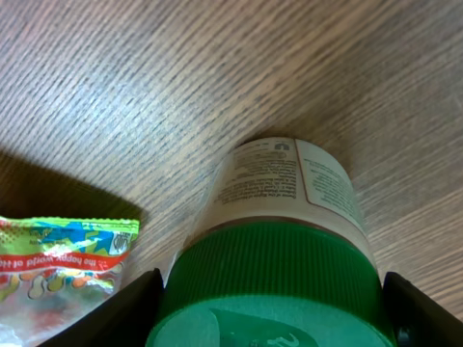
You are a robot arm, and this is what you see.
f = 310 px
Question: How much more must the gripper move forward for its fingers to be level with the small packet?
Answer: Looks like 5.0 centimetres.

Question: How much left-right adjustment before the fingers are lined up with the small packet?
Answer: I'd say 11.4 centimetres to the left.

